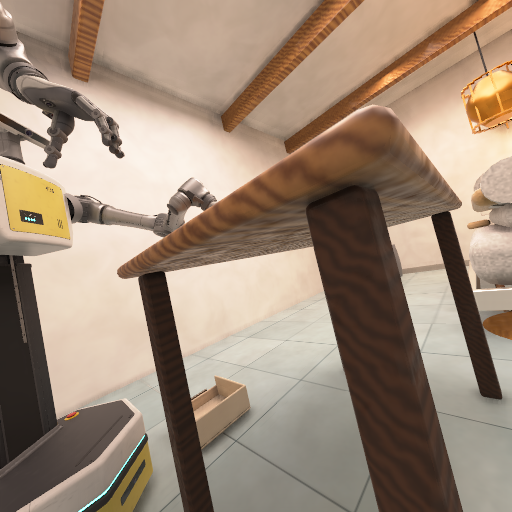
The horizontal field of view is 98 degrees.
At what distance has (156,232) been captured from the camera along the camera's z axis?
1018mm

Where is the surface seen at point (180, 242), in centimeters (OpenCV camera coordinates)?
(-11.6, -2.1, 34.1)

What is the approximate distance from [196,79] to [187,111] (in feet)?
1.203

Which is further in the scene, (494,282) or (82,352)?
(82,352)

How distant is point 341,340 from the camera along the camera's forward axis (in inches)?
8.51

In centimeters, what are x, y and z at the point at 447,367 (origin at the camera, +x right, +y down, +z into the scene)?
(94.6, 55.1, 109.7)

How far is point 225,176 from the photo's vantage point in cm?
302.9

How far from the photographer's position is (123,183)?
6.902 ft

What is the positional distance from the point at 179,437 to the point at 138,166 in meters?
2.371

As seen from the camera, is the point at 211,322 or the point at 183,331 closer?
the point at 183,331

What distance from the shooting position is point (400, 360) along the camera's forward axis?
184 millimetres

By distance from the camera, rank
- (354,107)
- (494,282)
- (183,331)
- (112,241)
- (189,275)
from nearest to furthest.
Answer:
(494,282) → (112,241) → (183,331) → (189,275) → (354,107)

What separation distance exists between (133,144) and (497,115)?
3.917 m

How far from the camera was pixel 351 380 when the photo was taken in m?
0.214

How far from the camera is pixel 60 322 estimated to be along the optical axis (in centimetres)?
161.4

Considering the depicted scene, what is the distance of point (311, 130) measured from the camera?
384.7cm

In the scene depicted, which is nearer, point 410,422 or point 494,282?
point 410,422

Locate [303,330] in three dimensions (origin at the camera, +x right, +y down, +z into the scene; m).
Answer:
(0.462, 0.725, 2.161)

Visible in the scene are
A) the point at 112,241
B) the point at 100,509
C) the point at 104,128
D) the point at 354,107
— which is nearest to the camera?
the point at 104,128

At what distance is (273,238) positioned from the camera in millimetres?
469

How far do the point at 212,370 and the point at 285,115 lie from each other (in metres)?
3.720

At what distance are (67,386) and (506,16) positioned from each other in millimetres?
5890

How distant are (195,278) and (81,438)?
5.593 ft
